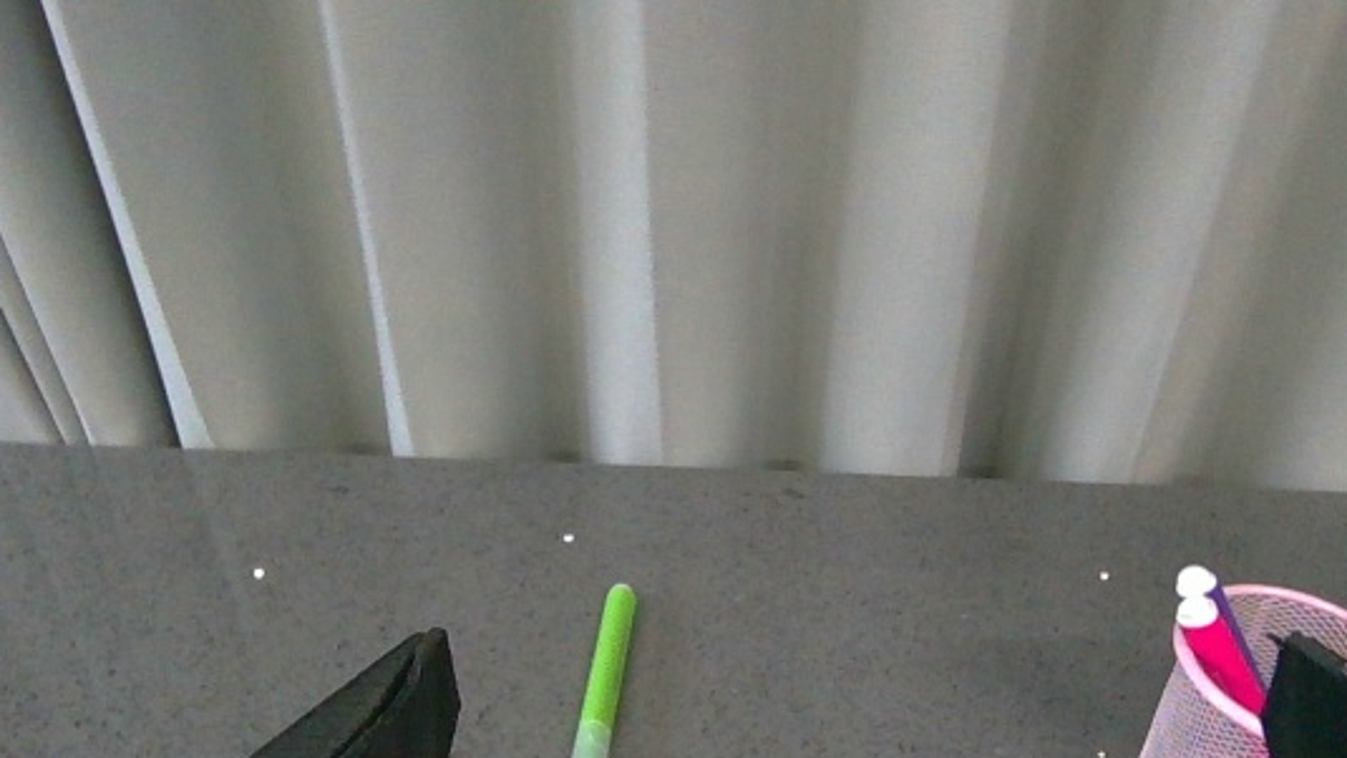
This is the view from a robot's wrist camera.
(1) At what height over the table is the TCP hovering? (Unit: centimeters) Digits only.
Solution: 27.8
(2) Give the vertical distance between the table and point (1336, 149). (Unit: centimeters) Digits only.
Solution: 21.4
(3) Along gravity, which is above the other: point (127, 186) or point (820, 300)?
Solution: point (127, 186)
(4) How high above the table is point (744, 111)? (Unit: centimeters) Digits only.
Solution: 22.6
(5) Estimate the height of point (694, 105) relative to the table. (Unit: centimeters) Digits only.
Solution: 23.1
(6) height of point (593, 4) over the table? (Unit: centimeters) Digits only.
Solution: 27.6
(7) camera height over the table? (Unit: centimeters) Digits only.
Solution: 35.0
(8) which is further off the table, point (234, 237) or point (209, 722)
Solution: point (234, 237)
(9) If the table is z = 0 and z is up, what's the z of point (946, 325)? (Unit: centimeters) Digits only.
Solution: 11.0
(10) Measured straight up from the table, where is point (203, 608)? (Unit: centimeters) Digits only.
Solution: 0.0
